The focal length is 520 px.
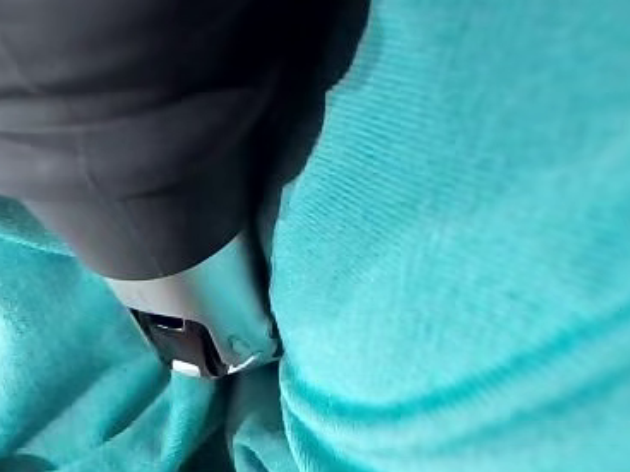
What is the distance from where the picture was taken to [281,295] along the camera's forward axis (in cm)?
7.7

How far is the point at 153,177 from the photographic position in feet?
0.20

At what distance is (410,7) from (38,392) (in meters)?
0.10

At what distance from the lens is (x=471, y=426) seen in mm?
68

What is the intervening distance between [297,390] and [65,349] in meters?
0.05

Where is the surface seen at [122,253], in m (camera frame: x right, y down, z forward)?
(-0.027, 0.002, 0.070)

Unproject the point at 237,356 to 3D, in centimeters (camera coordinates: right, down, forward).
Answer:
(-1.5, 2.2, 9.7)

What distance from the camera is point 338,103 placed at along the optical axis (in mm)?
60

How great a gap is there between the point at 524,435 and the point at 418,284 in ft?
0.07

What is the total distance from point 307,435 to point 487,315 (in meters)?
0.04

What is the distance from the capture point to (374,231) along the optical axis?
64mm

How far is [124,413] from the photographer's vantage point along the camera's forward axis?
0.11 metres

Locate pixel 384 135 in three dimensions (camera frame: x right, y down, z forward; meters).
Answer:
(0.008, -0.012, 0.059)

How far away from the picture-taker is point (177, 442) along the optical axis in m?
0.11

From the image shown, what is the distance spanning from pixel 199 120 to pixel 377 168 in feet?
0.07

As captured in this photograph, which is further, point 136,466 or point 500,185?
point 136,466

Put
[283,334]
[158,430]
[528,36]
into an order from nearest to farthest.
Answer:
[528,36]
[283,334]
[158,430]

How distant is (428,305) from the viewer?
0.209 ft

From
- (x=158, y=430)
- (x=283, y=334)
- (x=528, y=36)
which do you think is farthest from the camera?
(x=158, y=430)

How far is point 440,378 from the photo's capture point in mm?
68

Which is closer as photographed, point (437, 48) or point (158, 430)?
point (437, 48)

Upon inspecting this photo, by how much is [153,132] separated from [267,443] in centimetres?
7.4

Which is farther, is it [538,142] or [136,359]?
[136,359]
